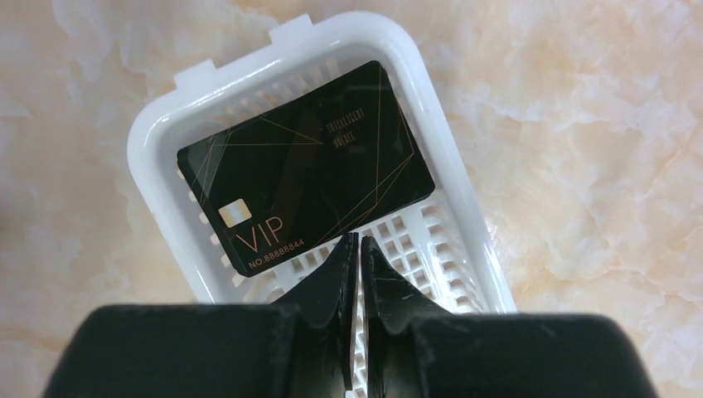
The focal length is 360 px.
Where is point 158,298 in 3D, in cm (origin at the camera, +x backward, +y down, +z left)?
(-17.7, 4.9, 9.9)

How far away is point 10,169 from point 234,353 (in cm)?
20.3

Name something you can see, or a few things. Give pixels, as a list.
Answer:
- white mesh tray (448, 165)

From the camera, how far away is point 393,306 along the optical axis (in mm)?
77

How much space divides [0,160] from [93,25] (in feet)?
0.253

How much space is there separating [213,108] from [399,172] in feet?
0.231

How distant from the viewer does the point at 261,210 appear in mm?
139

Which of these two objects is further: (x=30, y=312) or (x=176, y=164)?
(x=30, y=312)

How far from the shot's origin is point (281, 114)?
0.132 metres

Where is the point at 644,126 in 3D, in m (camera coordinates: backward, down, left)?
(-0.162, -0.033, -0.131)

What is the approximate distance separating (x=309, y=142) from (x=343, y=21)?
0.141 ft

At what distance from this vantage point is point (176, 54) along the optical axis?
155 millimetres

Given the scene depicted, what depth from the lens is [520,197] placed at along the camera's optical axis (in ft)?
0.551

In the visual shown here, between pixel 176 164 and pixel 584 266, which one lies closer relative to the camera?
pixel 176 164

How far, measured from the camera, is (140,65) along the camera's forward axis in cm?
15.5

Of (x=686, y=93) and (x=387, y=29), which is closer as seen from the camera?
(x=387, y=29)

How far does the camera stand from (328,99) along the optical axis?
13.1 centimetres

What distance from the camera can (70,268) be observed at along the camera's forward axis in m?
0.174
